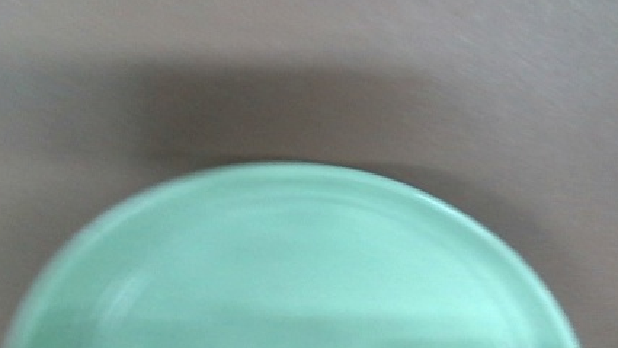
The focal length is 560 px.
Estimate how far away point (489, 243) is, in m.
0.169
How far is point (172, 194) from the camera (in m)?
0.169
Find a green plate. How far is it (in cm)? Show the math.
Pixel: (229, 284)
Edge pixels: (7, 342), (571, 329)
Span in the image = √((571 - 7)² + (342 - 329)²) = 564 px
Actual span ≈ 17.8 cm
Depth = focal length × actual span / span in the image = 560 × 17.8 / 564 = 17.7 cm
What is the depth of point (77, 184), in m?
0.192
